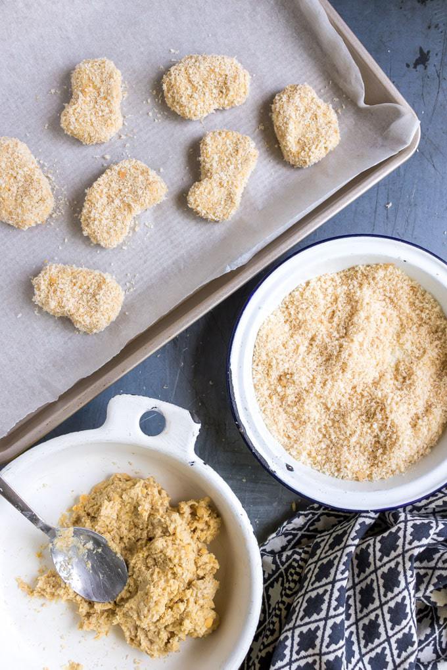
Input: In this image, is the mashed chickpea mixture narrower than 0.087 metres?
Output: no
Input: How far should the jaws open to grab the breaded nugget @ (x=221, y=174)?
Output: ~0.03 metres
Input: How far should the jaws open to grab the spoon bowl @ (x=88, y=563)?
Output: ~0.04 metres
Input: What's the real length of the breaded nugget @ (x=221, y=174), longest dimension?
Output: ~0.06 metres
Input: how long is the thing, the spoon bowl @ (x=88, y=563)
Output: ~0.06 metres
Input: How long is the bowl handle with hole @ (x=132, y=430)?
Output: ~0.06 metres
